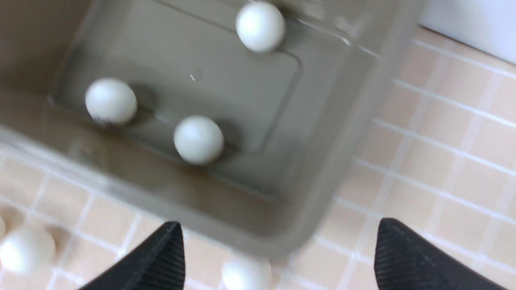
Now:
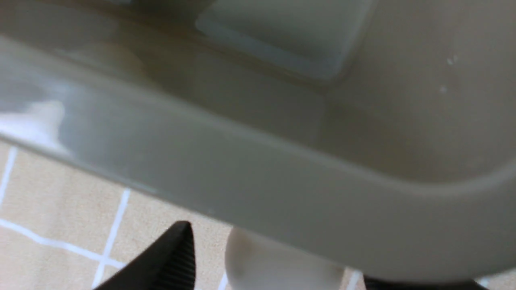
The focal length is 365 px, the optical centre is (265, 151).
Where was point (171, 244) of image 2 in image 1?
on the gripper
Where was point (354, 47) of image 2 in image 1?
[288, 184]
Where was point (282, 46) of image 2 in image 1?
[258, 182]
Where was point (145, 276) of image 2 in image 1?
on the gripper
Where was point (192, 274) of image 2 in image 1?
on the gripper
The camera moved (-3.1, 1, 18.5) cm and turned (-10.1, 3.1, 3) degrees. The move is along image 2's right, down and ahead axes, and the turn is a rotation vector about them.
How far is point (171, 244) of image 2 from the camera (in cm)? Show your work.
Match in image 1: it moves with the camera, so can't triangulate
Depth ≈ 9.8 cm
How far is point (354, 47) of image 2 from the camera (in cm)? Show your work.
Match in image 1: (288, 184)
Lens distortion: small
With the camera's turn undone = (288, 184) rotated by (10.1, -3.1, -3) degrees = (268, 119)
Shift in x = 268 - 354 = -86 px
Pixels from centre = 268 - 265 = 3 px
Depth = (focal length * move right - pixels from centre * move ahead) / shift = (365 * (-3.1) - 3 * 18.5) / (-86) = (-1131.5 - 55.5) / (-86) = -1187 / (-86) = 13.8 cm
